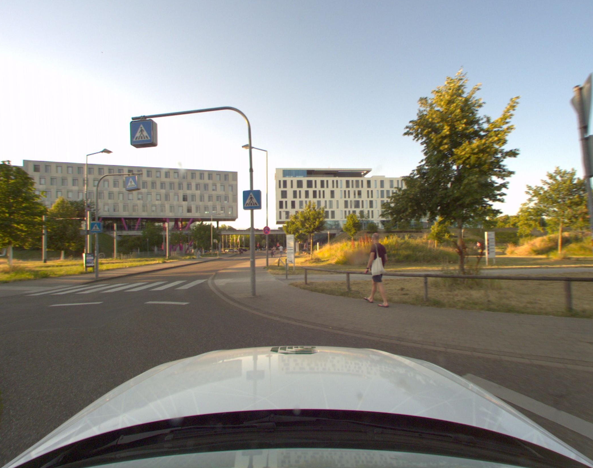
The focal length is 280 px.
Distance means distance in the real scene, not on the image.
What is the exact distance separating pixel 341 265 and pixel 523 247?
26.0 metres

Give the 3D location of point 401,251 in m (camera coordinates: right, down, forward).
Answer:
(7.68, 1.27, 20.44)

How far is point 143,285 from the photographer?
1311 centimetres

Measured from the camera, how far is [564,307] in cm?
571

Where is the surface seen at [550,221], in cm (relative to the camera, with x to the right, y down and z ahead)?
(1923, -89, 2155)

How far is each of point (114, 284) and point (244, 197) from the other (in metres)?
9.92

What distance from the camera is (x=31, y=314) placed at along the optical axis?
23.6 ft

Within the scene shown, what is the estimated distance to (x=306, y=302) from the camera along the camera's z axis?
7.68 meters

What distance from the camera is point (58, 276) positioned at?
55.9 feet

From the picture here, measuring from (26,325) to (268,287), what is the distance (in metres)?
6.68

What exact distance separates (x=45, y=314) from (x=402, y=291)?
10.2 metres

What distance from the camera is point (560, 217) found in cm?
2017

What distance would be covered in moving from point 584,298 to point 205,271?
19085 mm

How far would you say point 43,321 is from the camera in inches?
249

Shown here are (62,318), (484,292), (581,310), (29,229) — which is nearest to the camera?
(581,310)

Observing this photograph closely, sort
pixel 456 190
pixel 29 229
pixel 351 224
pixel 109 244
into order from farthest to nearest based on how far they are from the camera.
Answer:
pixel 109 244
pixel 351 224
pixel 29 229
pixel 456 190

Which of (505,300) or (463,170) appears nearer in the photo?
(505,300)

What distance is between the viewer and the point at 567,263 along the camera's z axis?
18177 mm

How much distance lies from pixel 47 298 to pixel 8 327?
5054 millimetres

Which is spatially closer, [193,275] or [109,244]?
[193,275]

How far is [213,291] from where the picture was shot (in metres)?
10.1

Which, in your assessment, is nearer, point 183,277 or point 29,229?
point 183,277

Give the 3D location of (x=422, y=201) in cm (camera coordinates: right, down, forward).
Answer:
(419, -106, 936)
